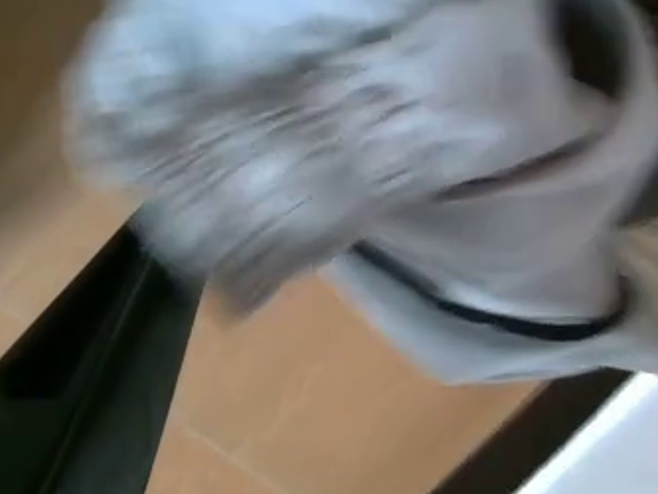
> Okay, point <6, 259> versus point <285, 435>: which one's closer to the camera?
point <6, 259>
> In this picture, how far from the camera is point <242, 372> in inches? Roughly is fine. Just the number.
29
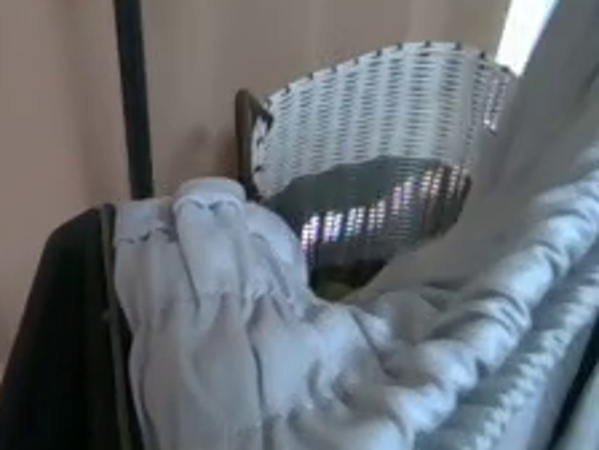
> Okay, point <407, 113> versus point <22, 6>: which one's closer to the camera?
point <22, 6>
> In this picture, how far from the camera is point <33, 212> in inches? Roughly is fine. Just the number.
39
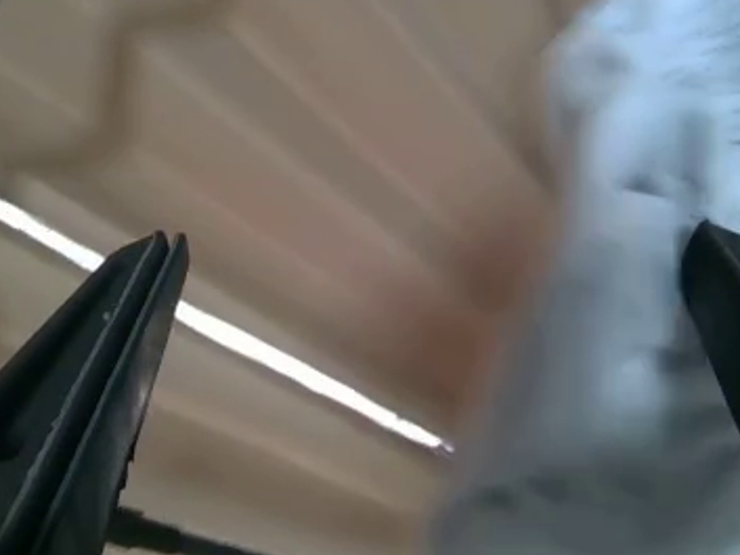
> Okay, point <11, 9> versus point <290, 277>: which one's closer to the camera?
point <11, 9>
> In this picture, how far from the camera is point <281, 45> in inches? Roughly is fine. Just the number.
30
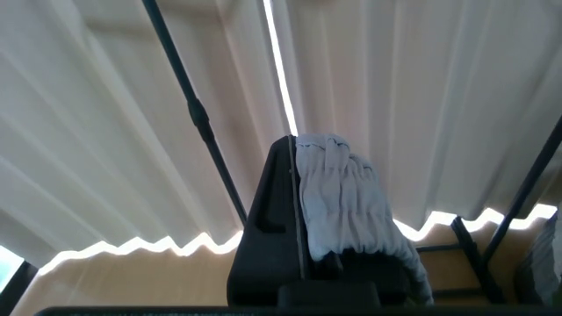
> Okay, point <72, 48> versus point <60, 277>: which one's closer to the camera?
point <72, 48>
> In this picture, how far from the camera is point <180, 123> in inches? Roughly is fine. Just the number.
33
